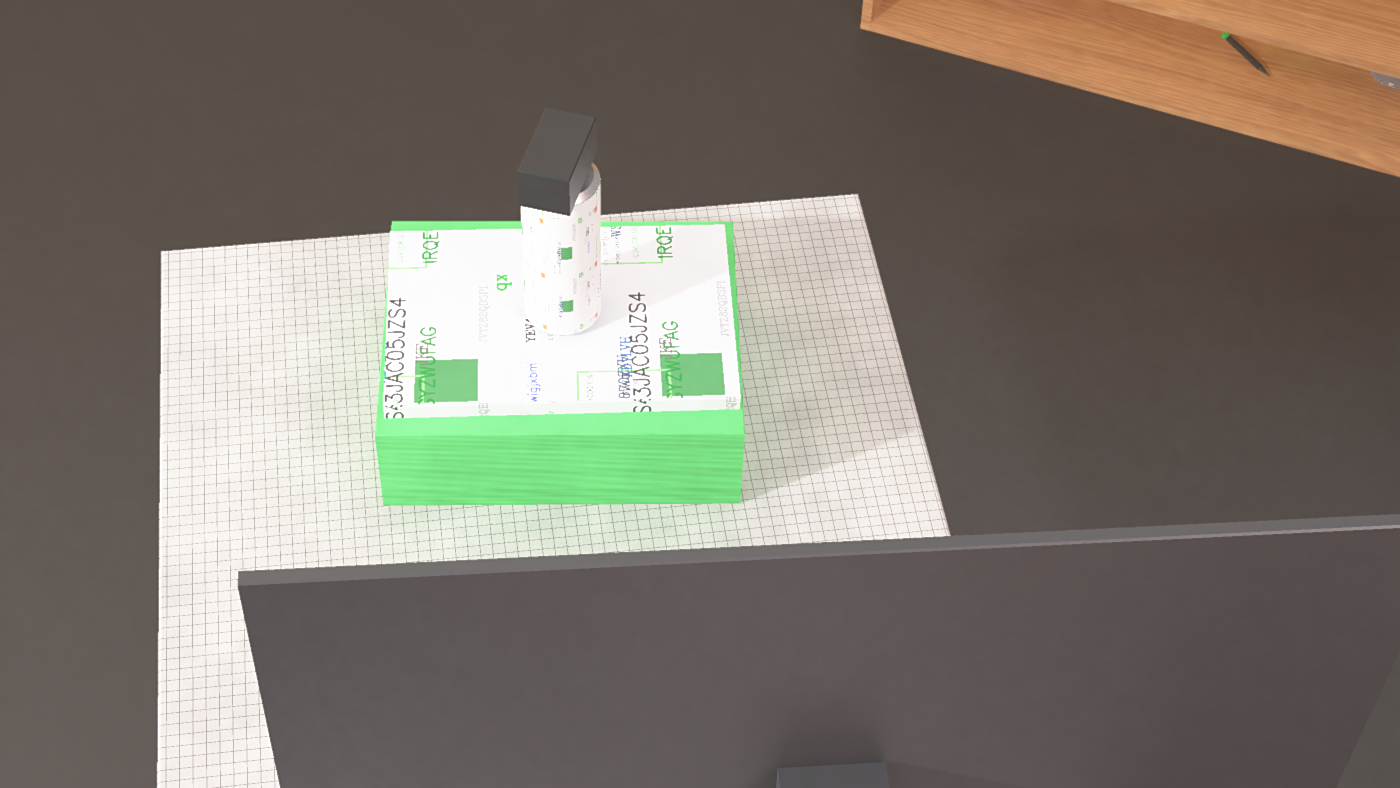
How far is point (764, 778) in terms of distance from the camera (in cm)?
116.1

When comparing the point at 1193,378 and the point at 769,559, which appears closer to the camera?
the point at 769,559

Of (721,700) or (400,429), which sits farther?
(400,429)

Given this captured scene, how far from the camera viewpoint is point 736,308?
5.348ft

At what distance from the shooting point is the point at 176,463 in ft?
5.326

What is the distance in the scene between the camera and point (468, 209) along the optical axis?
280.8 centimetres

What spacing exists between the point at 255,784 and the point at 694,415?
38.1 cm

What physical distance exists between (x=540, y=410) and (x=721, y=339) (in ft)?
0.453

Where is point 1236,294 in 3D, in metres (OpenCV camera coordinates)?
(0.647, -0.120, 2.754)

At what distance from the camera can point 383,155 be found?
112.83 inches

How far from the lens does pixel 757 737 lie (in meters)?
1.131

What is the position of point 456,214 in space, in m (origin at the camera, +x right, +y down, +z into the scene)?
(-0.299, -0.220, 2.802)

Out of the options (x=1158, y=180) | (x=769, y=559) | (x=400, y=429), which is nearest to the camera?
(x=769, y=559)

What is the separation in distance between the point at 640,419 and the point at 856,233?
0.319 m

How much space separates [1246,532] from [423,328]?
71.9cm

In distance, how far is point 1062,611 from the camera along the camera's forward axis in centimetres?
106.9

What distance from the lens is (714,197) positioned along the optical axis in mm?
2835
